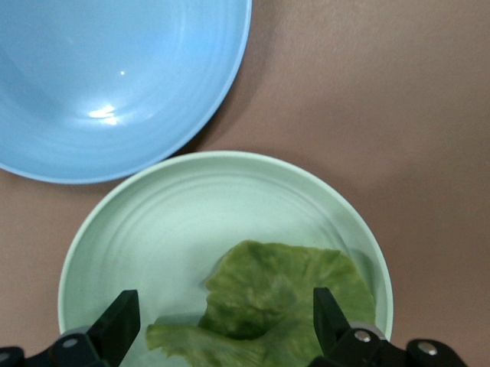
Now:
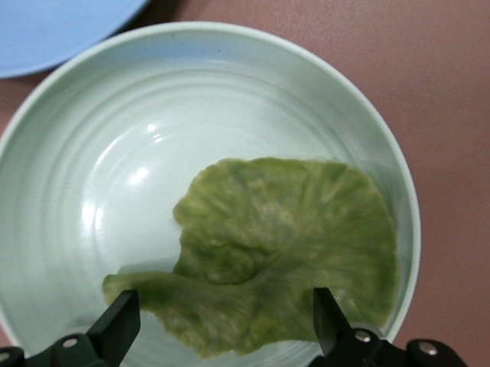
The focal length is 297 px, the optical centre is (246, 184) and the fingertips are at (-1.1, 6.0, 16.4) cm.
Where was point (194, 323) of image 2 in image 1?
out of view
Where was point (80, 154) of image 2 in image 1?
[132, 230]
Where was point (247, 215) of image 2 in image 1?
[261, 284]
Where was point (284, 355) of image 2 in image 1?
out of view
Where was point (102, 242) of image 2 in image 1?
[145, 298]
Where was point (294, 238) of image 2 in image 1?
[296, 303]
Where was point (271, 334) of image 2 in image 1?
out of view
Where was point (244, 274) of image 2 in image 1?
[256, 329]
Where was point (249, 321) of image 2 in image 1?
out of view
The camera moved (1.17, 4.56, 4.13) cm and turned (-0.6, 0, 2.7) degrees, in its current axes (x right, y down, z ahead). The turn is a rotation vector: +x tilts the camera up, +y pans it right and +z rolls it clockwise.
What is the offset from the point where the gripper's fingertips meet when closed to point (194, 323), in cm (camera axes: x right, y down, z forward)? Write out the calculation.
In image 1: out of view, so can't triangulate
Depth by eye ≈ 14.5 cm
Right of the camera = (x - centre x) · depth / focal length = (194 - 246) · 14.5 / 297 = -2.5 cm
Down from the camera = (y - centre y) · depth / focal length = (323 - 184) · 14.5 / 297 = 6.8 cm
From the fingertips = (right, down, depth) - fingertips = (-2.5, 6.8, 14.5) - (-1.1, 6.0, 16.4) = (-1.4, 0.8, -1.9) cm
Would the fingertips close on that exact spot? yes
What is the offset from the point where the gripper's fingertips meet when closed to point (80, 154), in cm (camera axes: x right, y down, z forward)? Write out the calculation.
In image 1: (132, 230)
Lens distortion: small
Without the rotation = (132, 230) rotated by (0.6, 0, -2.7) degrees = (134, 232)
Disparity in y = 232 - 154 = 78 px
Pixels from centre = 232 - 184 = 48 px
Depth = (focal length · move down - pixels from centre · move ahead) / disparity = (297 · 4.56 - 48 · 4.13) / 78 = (1354.32 - 198.24) / 78 = 1156.08 / 78 = 14.8 cm
Right of the camera = (x - centre x) · depth / focal length = (80 - 246) · 14.8 / 297 = -8.3 cm
Down from the camera = (y - centre y) · depth / focal length = (154 - 184) · 14.8 / 297 = -1.5 cm
From the fingertips = (right, down, depth) - fingertips = (-8.3, -1.5, 14.8) - (-1.1, 6.0, 16.4) = (-7.2, -7.5, -1.6) cm
Would the fingertips close on that exact spot? no
